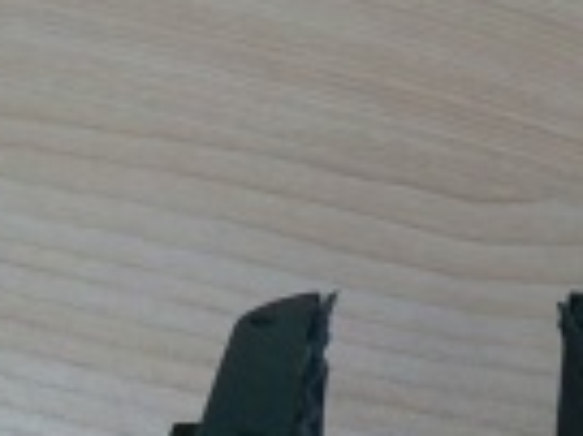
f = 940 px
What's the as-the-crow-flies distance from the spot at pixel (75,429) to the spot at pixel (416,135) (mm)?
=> 88 millimeters
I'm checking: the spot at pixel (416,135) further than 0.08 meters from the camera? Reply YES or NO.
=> YES
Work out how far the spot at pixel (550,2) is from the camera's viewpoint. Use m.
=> 0.217 meters
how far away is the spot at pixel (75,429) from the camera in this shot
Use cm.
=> 15.4 centimeters
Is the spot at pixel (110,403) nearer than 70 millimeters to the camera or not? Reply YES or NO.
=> NO
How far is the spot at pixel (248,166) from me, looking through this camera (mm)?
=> 189 millimeters
